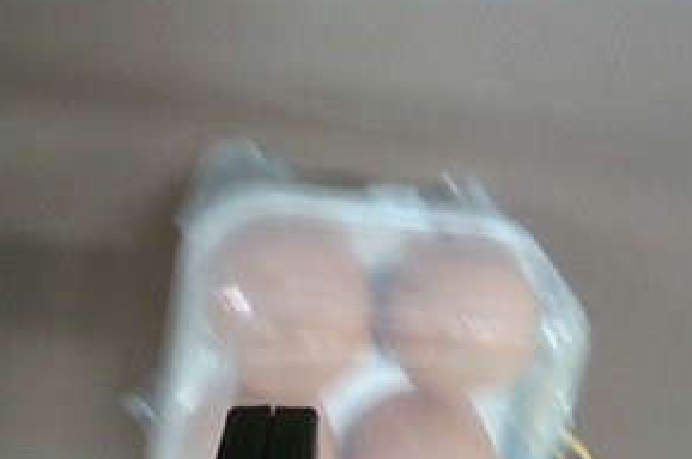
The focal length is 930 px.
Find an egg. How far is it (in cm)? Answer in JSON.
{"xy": [458, 314], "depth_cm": 23.6}
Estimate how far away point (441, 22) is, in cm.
27.1
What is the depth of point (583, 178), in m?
0.29
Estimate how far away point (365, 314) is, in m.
0.24
